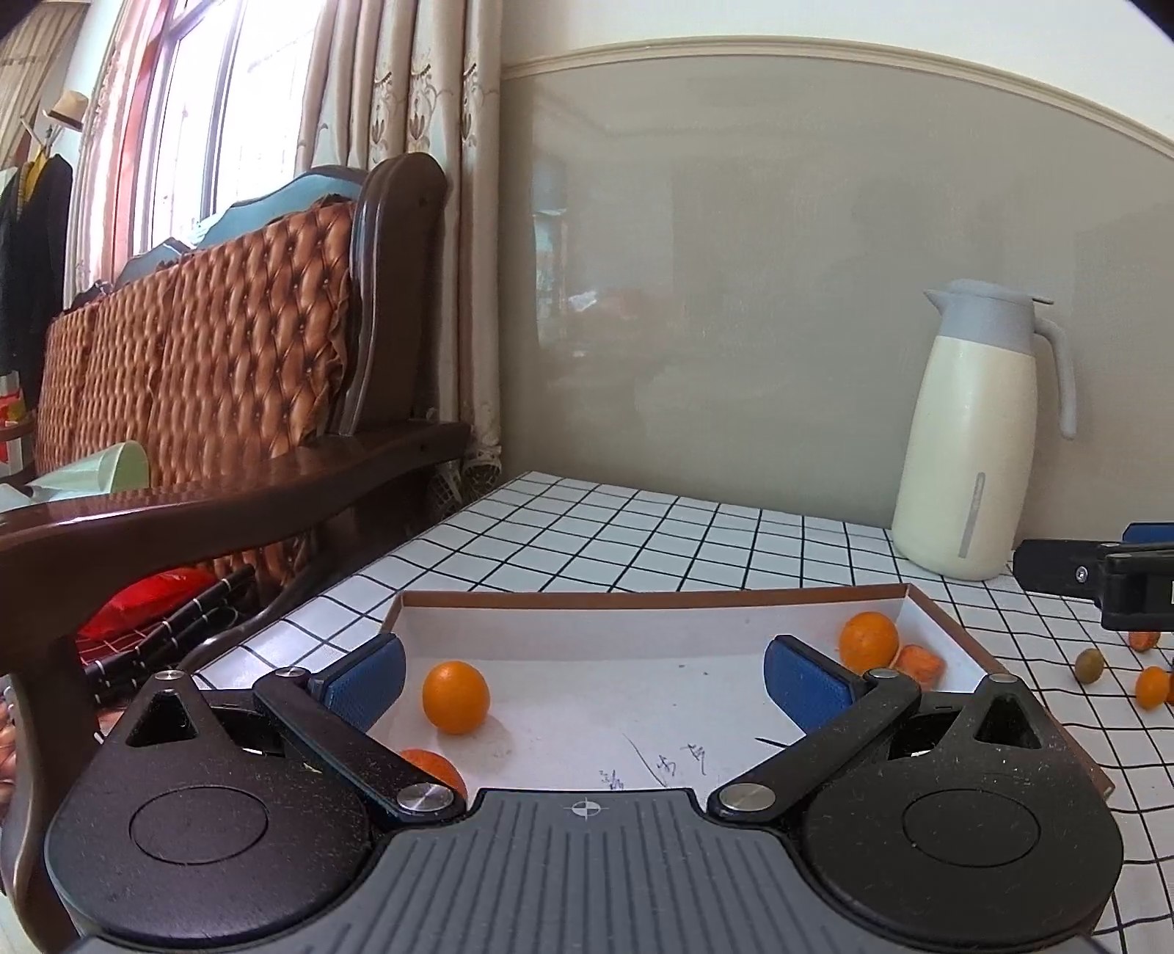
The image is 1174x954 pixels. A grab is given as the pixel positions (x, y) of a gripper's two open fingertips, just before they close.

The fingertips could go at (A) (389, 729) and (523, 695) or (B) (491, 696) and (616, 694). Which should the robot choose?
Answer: A

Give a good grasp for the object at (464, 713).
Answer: [[395, 711], [523, 711]]

